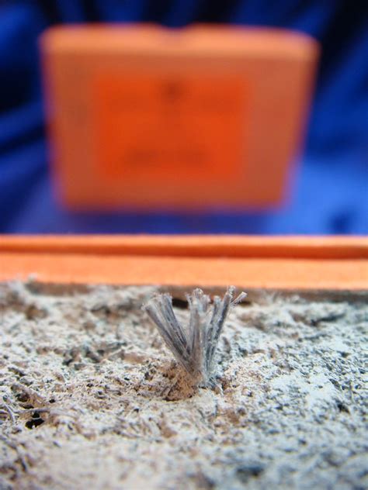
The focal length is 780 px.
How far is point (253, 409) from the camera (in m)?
0.155
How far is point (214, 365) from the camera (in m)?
0.160
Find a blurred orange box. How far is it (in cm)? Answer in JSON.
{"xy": [174, 113], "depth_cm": 27.0}
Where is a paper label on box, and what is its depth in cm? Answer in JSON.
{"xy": [169, 128], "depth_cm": 27.2}
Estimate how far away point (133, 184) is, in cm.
28.5
